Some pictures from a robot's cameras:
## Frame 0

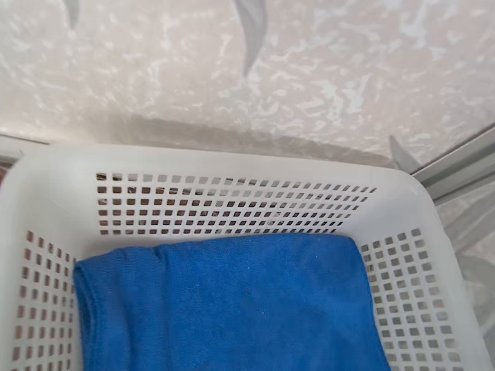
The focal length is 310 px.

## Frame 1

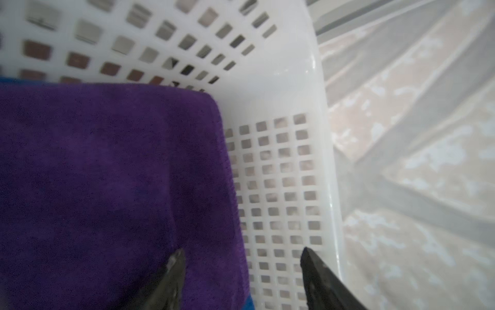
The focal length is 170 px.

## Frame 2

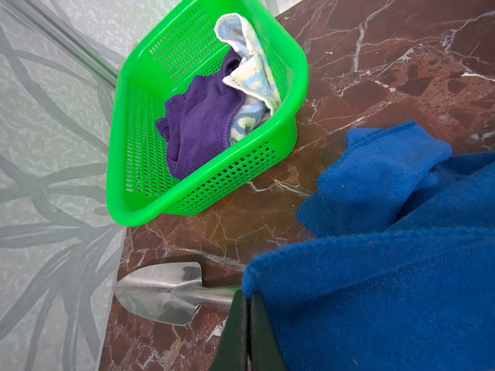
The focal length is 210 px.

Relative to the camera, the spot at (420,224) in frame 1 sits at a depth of 0.11 m.
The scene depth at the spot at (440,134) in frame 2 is 0.20 m.
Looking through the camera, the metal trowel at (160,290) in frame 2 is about 0.28 m away.
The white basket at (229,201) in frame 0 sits 0.26 m from the camera.
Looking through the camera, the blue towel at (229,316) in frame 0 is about 0.27 m away.
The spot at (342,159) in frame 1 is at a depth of 0.14 m.
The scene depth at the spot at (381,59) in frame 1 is 0.12 m.
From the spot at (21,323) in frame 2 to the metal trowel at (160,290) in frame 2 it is 0.21 m.
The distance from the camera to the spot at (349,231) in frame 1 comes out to 0.14 m.
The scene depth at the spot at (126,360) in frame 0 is 0.23 m.
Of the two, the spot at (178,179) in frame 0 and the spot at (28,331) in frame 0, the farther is the spot at (178,179) in frame 0.
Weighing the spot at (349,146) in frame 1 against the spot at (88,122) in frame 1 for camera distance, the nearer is the spot at (88,122) in frame 1.
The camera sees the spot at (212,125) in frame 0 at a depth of 0.30 m.
